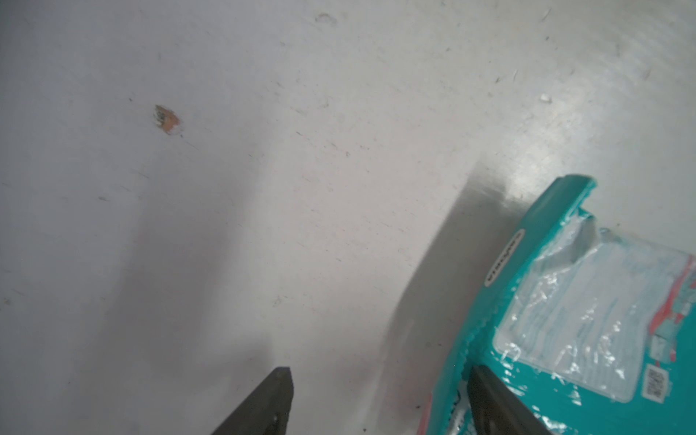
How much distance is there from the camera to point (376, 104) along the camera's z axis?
9.6cm

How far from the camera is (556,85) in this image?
0.088 meters

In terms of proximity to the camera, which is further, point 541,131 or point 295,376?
point 295,376

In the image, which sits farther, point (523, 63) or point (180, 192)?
point (180, 192)

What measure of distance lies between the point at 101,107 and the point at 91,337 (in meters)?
0.097

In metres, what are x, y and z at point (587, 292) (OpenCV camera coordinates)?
(0.087, 0.025, 0.080)

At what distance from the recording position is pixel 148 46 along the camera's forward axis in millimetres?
105

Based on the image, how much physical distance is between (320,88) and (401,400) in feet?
0.436

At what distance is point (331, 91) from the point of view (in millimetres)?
97

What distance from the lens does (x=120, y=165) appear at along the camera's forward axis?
0.366 feet

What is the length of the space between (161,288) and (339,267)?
0.081 meters

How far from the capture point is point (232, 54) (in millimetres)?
101

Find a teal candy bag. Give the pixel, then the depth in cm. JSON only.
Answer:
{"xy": [589, 320], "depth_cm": 8.1}

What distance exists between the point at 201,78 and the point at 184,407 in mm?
141

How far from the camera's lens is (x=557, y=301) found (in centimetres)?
8.1

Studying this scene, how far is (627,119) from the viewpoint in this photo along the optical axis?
8.6cm

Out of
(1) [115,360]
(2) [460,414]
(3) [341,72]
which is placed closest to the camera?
(2) [460,414]

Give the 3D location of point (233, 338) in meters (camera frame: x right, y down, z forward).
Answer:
(-0.052, 0.053, 0.115)
